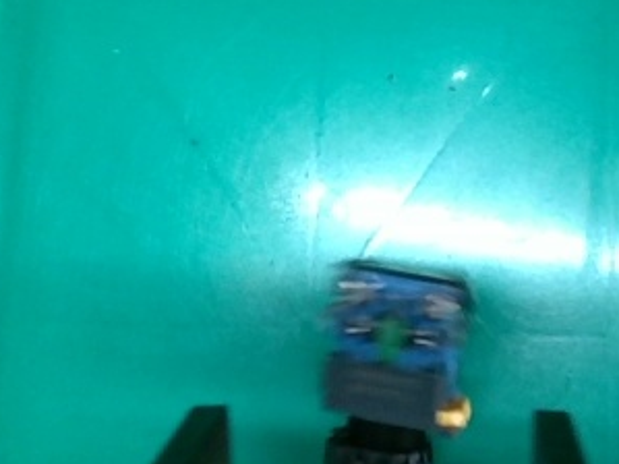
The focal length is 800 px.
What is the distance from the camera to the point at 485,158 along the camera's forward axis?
9.71 inches

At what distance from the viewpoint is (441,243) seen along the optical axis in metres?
0.25

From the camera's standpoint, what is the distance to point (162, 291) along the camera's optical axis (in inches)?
10.30

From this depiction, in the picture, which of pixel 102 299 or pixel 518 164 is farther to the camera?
pixel 102 299

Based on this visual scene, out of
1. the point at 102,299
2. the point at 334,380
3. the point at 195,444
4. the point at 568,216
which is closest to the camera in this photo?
the point at 195,444

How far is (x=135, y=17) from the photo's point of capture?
0.882 ft

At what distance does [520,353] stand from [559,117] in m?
0.07

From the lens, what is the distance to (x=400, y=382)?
214 mm

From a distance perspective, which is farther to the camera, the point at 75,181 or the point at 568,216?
the point at 75,181

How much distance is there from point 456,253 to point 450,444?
5.7 centimetres

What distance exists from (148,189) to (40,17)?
0.07 m

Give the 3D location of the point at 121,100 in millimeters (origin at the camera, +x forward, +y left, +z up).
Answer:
(268, 60, 43)

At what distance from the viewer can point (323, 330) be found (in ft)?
0.83

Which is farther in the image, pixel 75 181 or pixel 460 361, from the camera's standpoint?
pixel 75 181

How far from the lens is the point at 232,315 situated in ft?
0.84

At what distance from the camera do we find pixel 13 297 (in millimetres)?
270

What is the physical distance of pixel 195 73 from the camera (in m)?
0.26

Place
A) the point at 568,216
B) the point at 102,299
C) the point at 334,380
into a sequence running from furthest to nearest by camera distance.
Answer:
the point at 102,299 > the point at 568,216 > the point at 334,380

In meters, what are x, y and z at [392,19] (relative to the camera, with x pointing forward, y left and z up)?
(0.254, -0.027, 0.069)

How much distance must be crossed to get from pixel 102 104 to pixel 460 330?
13.6cm

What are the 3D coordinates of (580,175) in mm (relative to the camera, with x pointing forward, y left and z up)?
(241, -85, 17)

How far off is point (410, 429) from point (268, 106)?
0.11 meters

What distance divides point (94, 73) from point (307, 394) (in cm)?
12.4
